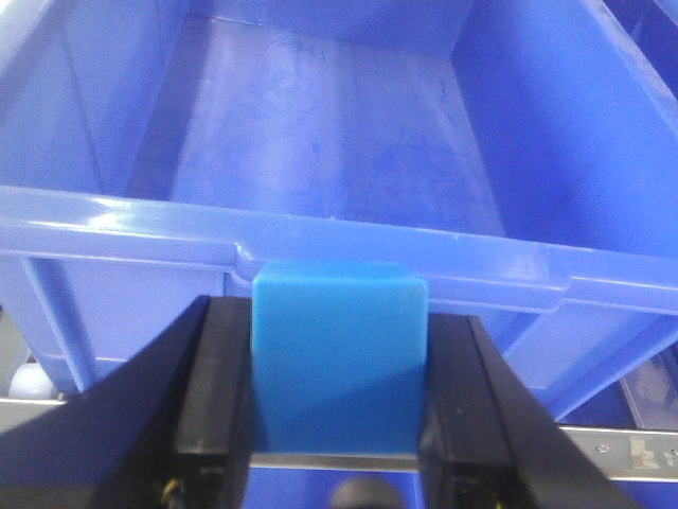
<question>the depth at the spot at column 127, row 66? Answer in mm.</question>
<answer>384 millimeters</answer>
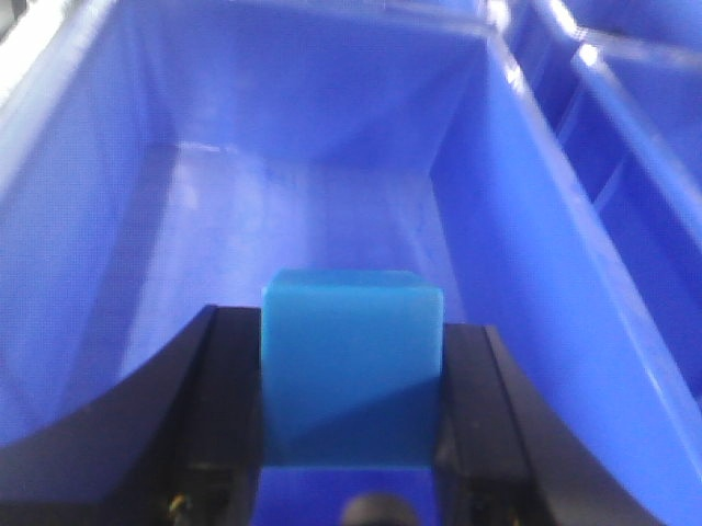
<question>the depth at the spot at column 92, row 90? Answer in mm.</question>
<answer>390 millimeters</answer>
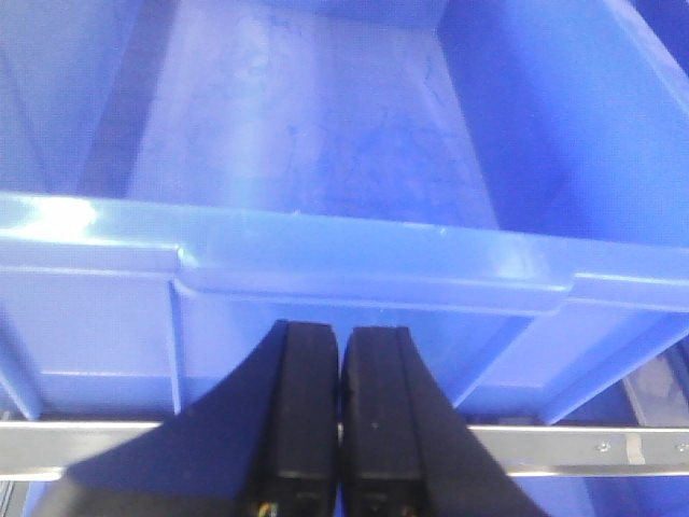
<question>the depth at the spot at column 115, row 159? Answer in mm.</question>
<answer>389 millimeters</answer>
